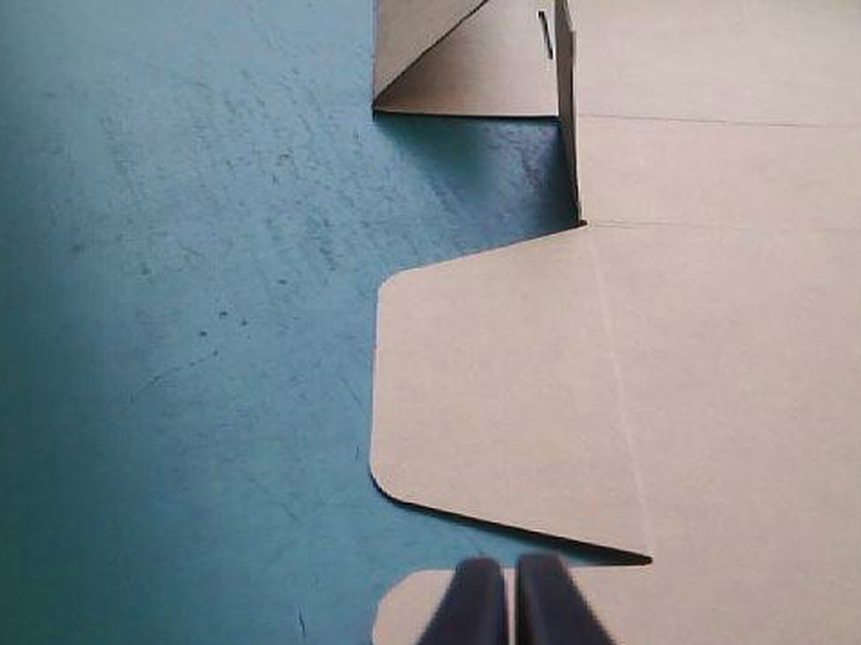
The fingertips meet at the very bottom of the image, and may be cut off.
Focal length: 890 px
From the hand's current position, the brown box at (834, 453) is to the right.
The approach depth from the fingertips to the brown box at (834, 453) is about 215 mm.
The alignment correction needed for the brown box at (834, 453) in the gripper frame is 129 mm right and 75 mm down.
